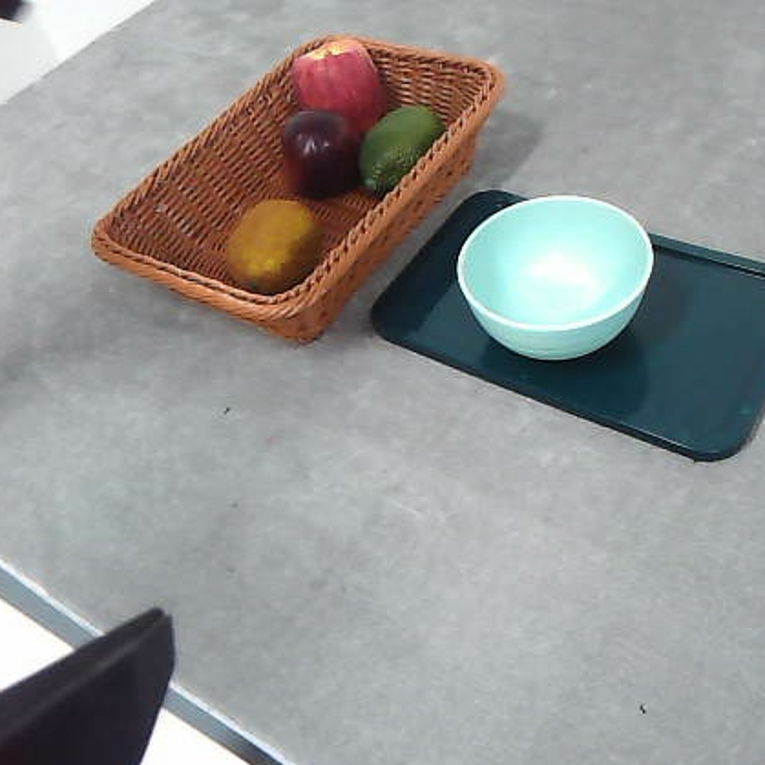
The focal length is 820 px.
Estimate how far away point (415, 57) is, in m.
0.66
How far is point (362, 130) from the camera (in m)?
0.66
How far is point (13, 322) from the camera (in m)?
0.63
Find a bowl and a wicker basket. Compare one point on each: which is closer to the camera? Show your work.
Bowl: pixel (555, 269), depth: about 55.9 cm
Wicker basket: pixel (165, 232), depth: about 61.8 cm
Compare the depths: 55.9 < 61.8
Closer to the camera: bowl
